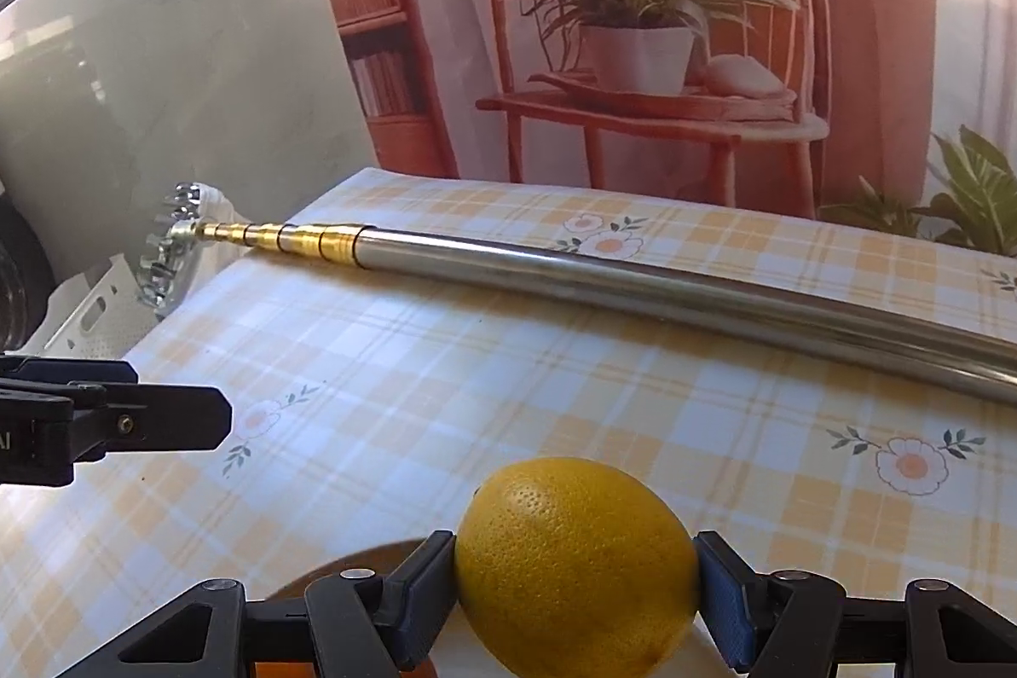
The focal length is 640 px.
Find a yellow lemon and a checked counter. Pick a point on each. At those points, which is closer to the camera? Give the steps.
Yellow lemon: pixel (579, 575), depth ~ 11.3 cm
Checked counter: pixel (690, 413), depth ~ 27.6 cm
Depths: 11.3 < 27.6
Closer to the camera: yellow lemon
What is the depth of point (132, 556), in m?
0.259
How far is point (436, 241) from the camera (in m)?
0.375
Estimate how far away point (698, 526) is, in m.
0.232
